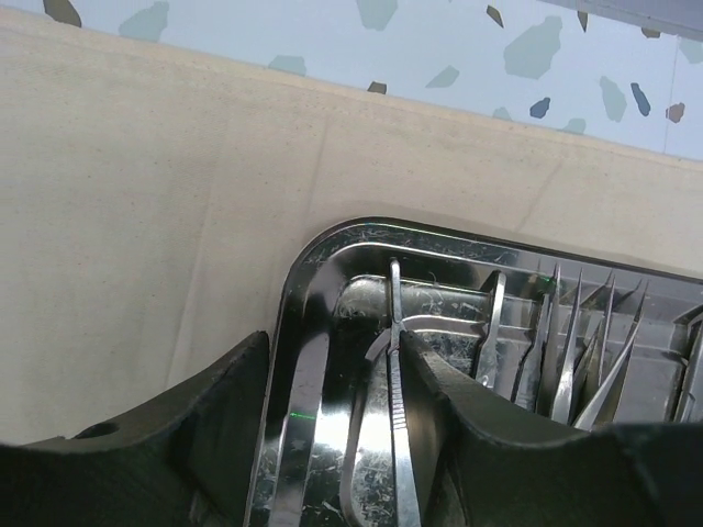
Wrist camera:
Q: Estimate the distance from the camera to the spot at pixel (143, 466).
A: approx. 56 millimeters
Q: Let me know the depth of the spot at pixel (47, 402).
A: approx. 144 millimeters
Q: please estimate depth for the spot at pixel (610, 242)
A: approx. 188 millimeters
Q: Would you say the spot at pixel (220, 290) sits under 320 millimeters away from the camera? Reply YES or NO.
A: YES
